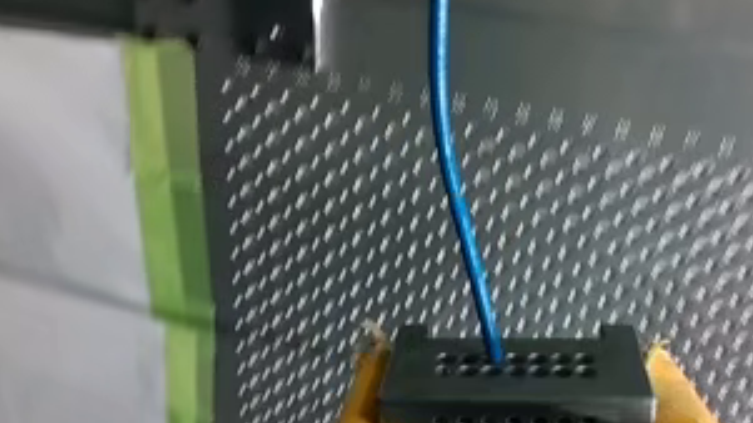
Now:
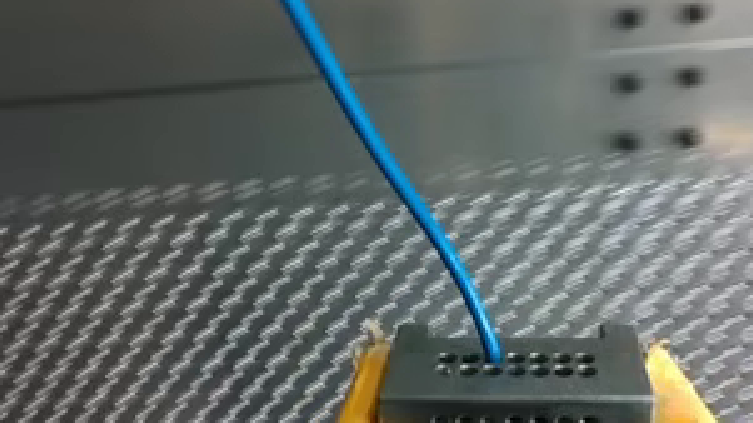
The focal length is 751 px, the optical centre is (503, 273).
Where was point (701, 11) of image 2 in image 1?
out of view
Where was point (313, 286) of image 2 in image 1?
[681, 234]
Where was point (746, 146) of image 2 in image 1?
out of view
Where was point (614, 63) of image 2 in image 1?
out of view
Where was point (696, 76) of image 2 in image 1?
out of view
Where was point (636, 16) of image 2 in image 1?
out of view
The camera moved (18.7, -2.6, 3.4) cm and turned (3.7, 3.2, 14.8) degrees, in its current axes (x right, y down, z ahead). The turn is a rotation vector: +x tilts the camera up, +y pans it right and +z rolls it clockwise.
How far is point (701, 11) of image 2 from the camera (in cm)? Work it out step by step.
Match in image 1: out of view, so can't triangulate
Estimated depth ≈ 36.6 cm
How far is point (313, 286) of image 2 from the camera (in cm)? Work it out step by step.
Match in image 1: (681, 234)
Lens distortion: small
Without the rotation = (681, 234) rotated by (-3.7, -3.2, -14.8) degrees = (628, 244)
Disparity in x = 628 - 313 = 315 px
Pixels from centre = 628 - 503 = 125 px
Depth = (focal length × move right - pixels from centre × move ahead) / disparity = (751 × 18.7 - 125 × 3.4) / 315 = (14043.7 - 425) / 315 = 13618.7 / 315 = 43.2 cm
